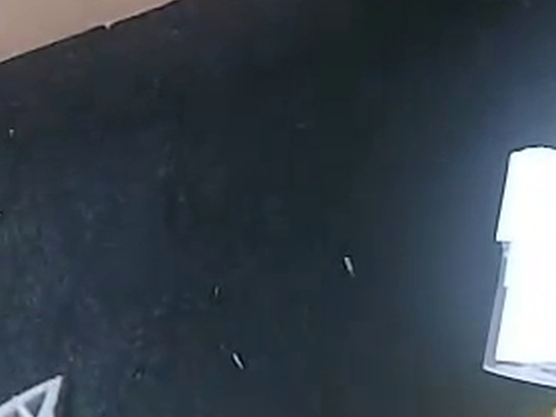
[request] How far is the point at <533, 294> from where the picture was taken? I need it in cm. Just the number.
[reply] 18
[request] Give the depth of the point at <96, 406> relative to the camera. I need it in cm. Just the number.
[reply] 18
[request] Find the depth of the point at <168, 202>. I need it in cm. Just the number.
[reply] 19
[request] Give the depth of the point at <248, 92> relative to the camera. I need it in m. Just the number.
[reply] 0.19
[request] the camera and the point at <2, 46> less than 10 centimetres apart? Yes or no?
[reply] No.
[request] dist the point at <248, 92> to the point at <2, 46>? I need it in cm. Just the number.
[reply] 5
